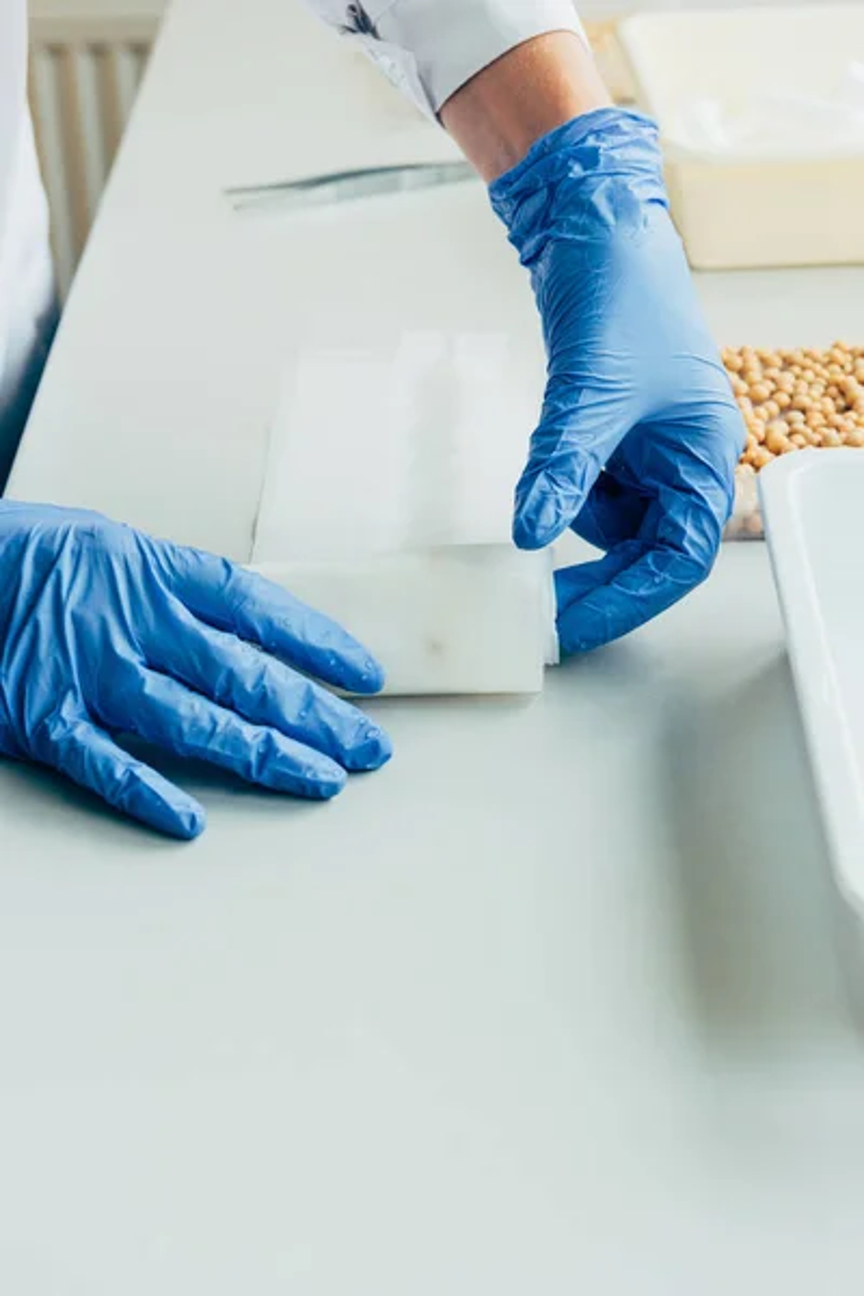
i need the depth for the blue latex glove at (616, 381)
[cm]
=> 87.4 cm.
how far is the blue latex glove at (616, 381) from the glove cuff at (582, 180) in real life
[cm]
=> 9.6 cm.
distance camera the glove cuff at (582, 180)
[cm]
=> 91.9 cm.
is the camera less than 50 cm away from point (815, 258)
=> No.
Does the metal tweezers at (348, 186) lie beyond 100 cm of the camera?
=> Yes.
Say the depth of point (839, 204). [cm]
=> 110.6 cm.
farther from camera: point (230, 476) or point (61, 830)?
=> Point (230, 476).
